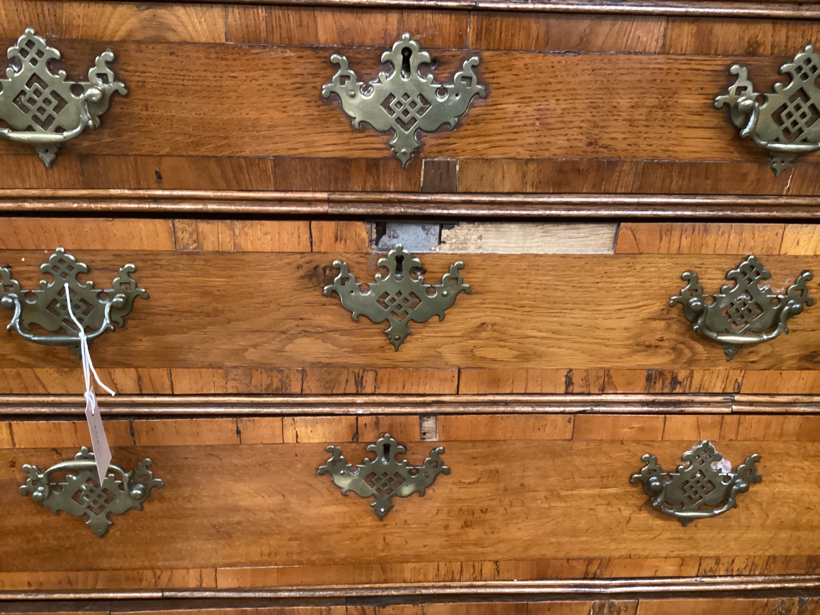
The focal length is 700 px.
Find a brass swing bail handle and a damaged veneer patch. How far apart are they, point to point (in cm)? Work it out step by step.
Brass swing bail handle: at (743, 306), depth: about 51.2 cm
Damaged veneer patch: at (496, 237), depth: about 50.0 cm
Gap in the image plane: about 19.0 cm
Depth gap = 51.2 - 50.0 = 1.2 cm
Total distance = sqrt(gap in the image plane^2 + depth gap^2) = sqrt(19.0^2 + 1.2^2) = 19.0 cm
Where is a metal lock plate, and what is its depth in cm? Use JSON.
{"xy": [405, 96], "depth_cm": 45.7}
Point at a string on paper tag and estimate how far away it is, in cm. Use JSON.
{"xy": [91, 400], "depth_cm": 48.2}
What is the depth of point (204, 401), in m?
0.527
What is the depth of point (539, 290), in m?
0.511
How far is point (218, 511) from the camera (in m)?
0.554
